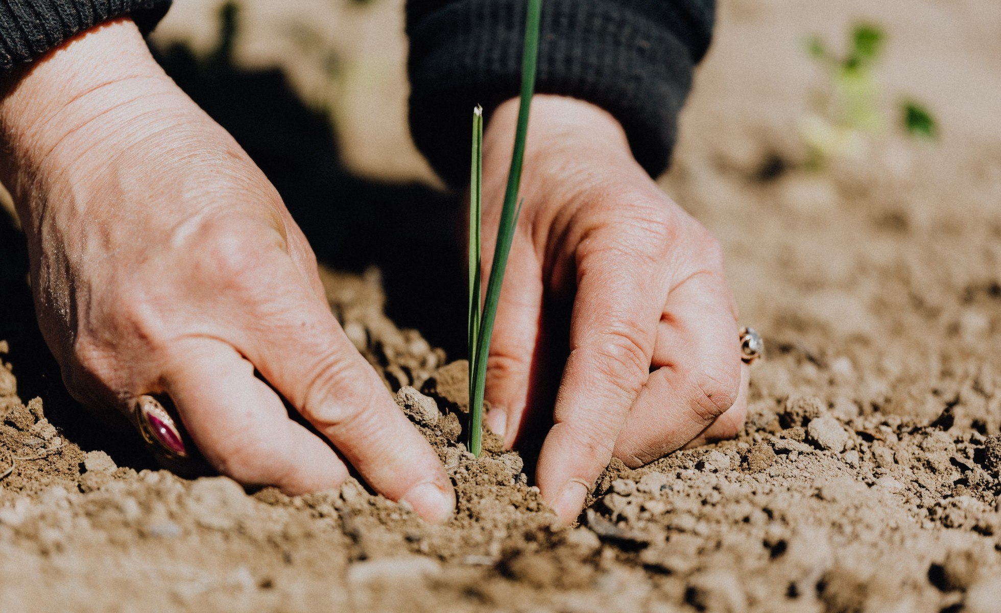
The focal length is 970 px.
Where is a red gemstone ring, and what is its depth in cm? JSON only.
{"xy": [159, 428], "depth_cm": 26.1}
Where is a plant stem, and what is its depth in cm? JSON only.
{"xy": [475, 251], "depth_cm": 28.5}
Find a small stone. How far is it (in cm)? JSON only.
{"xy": [392, 570], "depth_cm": 23.5}
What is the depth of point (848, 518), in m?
0.266
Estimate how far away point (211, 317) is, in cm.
26.1
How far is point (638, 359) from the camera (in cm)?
29.6
